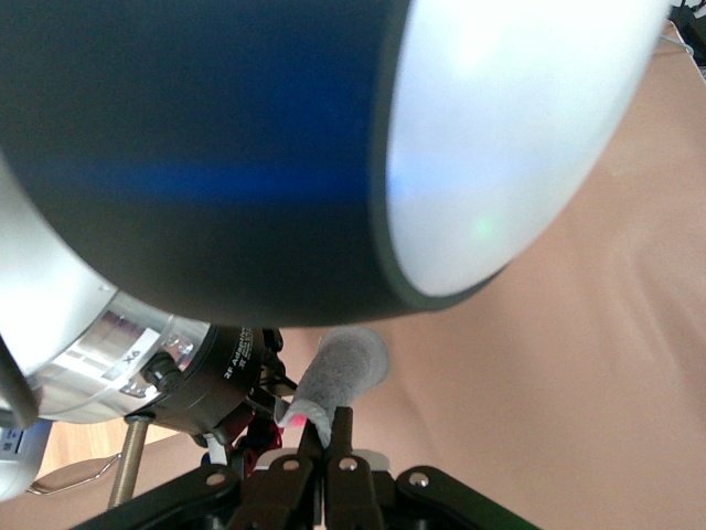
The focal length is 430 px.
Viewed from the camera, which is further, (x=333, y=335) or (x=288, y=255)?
(x=333, y=335)

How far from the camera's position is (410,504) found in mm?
104

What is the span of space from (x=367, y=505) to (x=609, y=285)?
1.897ft

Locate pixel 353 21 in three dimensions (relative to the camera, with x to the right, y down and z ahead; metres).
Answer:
(0.000, -0.040, 0.069)

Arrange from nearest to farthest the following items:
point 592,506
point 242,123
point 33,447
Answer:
point 242,123
point 33,447
point 592,506

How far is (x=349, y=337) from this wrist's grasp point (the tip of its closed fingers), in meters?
0.044

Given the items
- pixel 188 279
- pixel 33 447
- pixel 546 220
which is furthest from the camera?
pixel 33 447

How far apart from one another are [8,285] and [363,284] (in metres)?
0.119

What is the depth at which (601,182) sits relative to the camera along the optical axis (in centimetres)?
60.6

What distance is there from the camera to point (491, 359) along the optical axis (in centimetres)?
53.1

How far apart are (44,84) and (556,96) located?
0.104 m

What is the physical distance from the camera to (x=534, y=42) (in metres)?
0.085

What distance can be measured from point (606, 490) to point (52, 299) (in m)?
0.587

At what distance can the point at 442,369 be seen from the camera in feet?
1.721

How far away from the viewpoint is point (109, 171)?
8.4cm

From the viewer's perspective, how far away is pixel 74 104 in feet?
0.262

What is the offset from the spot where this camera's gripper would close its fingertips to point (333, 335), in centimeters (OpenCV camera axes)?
(0.0, -3.2, 3.5)

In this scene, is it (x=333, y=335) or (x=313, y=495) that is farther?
(x=333, y=335)

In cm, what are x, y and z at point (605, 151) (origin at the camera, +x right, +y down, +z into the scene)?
(36.3, -17.2, 62.0)

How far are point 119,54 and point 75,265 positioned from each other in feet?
0.315

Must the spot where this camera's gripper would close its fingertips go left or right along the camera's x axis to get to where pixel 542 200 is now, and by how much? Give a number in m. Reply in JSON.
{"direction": "right", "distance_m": 0.058}

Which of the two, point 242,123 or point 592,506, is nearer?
point 242,123

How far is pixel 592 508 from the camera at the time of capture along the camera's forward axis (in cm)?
49.2

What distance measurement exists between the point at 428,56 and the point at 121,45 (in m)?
0.054

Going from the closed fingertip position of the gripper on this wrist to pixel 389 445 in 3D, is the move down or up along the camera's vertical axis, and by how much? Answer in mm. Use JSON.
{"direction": "down", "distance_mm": 143}

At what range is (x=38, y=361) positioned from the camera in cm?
14.8

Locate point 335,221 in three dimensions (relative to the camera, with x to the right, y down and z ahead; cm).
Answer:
(-0.4, -0.9, 8.4)
